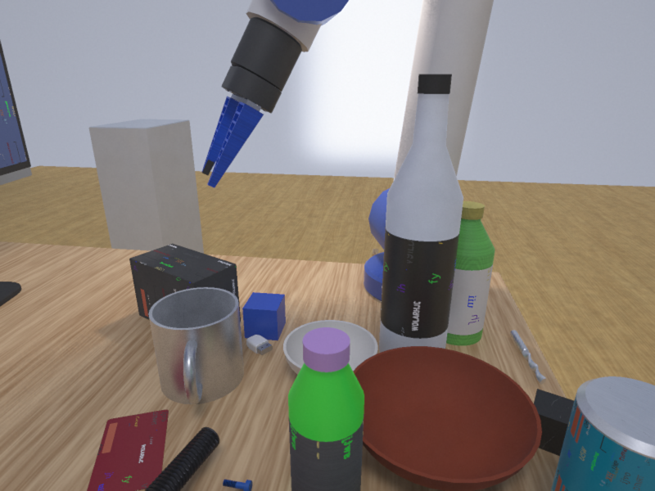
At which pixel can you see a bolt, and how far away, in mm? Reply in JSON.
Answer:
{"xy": [238, 484], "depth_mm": 328}

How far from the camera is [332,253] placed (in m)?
2.755

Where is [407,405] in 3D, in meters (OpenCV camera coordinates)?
(0.076, 0.153, 0.411)

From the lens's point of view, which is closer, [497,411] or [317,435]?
[317,435]

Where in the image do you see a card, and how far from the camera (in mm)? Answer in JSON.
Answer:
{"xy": [130, 452], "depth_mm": 363}

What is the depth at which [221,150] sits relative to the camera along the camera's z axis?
51.3 cm

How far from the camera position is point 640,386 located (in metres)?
0.261

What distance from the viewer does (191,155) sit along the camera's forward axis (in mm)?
2428

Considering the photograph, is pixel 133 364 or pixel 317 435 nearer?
pixel 317 435

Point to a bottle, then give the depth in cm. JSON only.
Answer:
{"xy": [326, 416], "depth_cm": 26.3}

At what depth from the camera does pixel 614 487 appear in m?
0.233

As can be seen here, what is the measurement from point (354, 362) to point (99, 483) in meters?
0.256

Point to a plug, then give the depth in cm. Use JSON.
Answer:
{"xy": [259, 344], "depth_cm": 49.3}

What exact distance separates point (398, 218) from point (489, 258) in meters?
0.130

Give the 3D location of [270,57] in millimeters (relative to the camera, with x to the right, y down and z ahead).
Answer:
(-65, -216, 494)

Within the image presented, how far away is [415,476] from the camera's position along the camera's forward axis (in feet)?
0.971

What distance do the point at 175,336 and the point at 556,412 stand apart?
33.8cm

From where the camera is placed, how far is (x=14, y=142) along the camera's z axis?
0.734m

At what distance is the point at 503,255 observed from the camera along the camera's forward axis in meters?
2.725

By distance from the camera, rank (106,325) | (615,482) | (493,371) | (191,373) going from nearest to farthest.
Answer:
1. (615,482)
2. (191,373)
3. (493,371)
4. (106,325)

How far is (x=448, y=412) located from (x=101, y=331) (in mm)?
422
